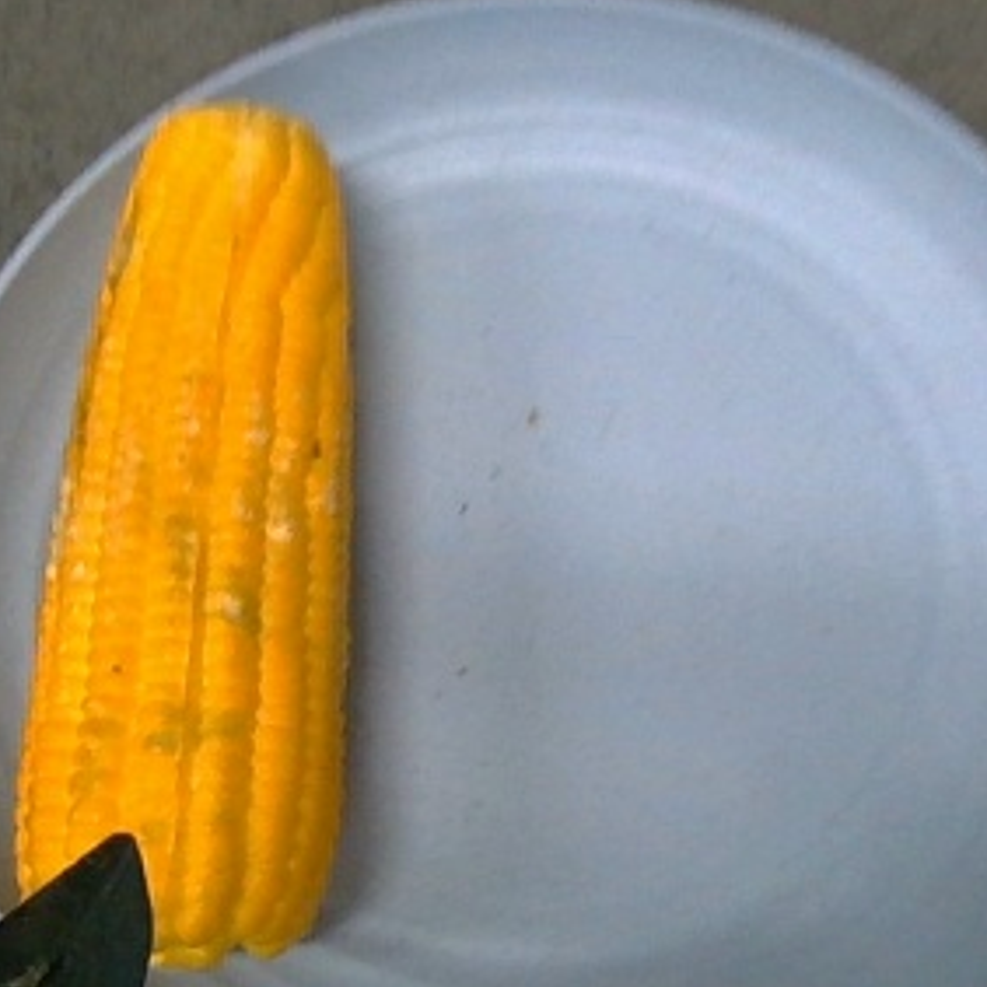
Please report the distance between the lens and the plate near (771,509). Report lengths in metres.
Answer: 0.268 metres.
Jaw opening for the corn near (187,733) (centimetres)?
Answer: 4.8 centimetres.
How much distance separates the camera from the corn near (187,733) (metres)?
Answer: 0.213 metres.
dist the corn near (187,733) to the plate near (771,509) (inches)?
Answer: 4.6 inches.
